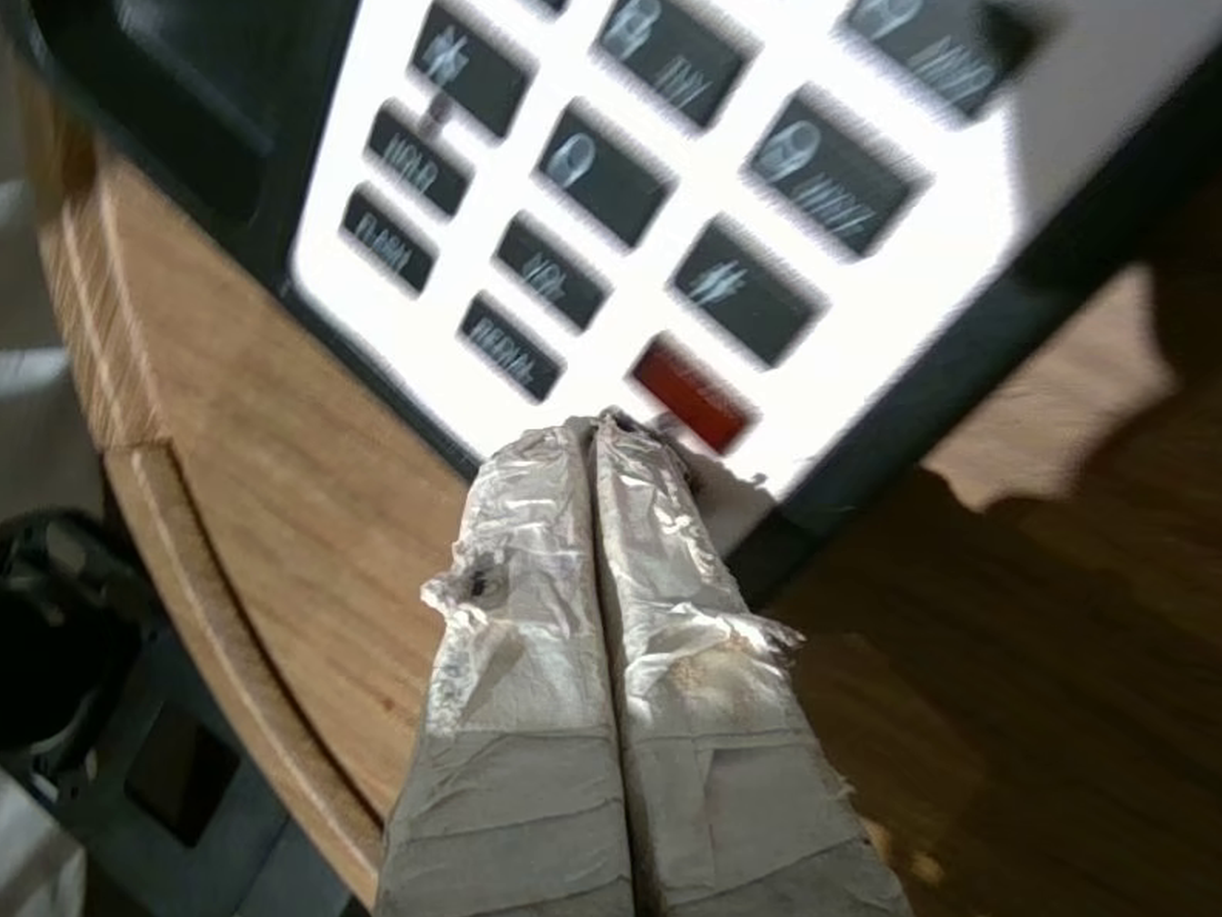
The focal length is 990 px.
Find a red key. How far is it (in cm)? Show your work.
Position in the image: (693, 392)
Endpoints: (643, 357), (737, 437)
Size in pixels = sqrt((737 - 643)^2 + (437 - 357)^2) = 123 px
Real size ≈ 1.4 cm
Depth = focal length * real size / size in pixels = 990 * 1.4 / 123 = 11.3 cm
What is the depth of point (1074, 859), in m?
0.14
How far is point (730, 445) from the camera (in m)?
0.11
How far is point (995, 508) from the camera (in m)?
0.13
